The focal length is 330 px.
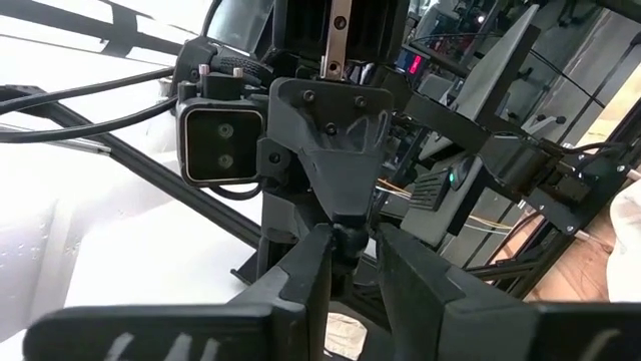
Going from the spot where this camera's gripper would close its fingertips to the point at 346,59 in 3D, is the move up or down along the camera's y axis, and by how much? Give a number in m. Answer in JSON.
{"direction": "up", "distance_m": 0.083}

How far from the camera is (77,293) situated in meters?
2.774

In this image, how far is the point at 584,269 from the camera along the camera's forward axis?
0.452 metres

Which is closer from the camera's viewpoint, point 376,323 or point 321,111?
point 321,111

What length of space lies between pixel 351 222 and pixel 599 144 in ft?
1.878

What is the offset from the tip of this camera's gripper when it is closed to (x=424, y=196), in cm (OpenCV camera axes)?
(36.3, 3.7, 114.0)

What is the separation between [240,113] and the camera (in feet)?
0.655

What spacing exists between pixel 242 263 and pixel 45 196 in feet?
5.387

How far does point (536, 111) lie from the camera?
286.4cm

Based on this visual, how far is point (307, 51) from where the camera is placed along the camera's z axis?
0.179 meters

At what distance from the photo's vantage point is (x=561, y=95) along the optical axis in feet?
8.484

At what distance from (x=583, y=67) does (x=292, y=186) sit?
3.195 m

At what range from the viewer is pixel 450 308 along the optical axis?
0.057 metres

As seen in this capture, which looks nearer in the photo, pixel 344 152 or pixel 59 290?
pixel 344 152

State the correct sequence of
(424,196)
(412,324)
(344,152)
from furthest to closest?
(424,196) > (344,152) > (412,324)

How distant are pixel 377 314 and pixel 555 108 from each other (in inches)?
107.35

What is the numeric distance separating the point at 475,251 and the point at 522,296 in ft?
7.896

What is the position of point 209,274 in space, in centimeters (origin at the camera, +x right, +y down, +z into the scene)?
(-108.9, 86.1, 301.7)

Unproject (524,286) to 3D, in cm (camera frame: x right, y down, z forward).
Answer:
(32.9, 17.4, 53.7)

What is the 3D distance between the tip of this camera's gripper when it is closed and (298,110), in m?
0.078

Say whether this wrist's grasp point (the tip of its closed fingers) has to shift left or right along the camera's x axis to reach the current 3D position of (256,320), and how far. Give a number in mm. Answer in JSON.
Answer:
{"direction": "left", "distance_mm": 18}

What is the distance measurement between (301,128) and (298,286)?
0.105 meters

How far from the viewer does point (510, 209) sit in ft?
7.973

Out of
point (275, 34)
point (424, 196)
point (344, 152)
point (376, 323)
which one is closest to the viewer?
point (344, 152)

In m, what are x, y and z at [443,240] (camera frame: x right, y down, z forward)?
(0.357, 0.179, 0.995)

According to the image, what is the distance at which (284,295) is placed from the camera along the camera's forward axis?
0.061 m

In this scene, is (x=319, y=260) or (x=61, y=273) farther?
(x=61, y=273)
